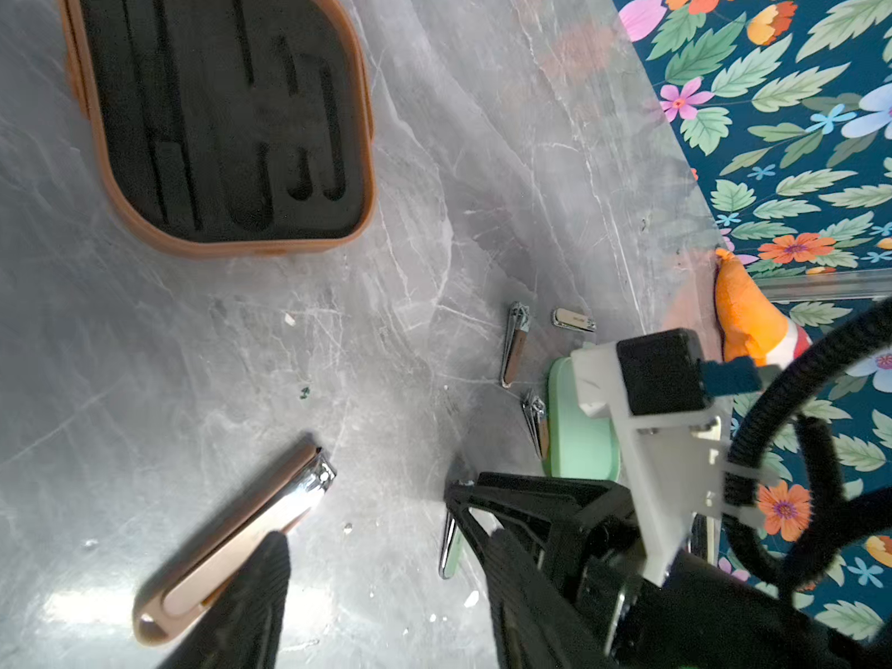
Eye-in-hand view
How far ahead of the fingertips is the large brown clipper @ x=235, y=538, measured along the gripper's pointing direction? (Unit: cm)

Depth-wise, along the approach, the large brown clipper @ x=235, y=538 lies in front of the fingers by 4 cm.

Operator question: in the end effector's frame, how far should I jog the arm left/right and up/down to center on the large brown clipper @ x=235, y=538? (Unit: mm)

The in-plane displacement from the gripper axis to the large brown clipper @ x=235, y=538 amounts to 63 mm to the left and 46 mm down.

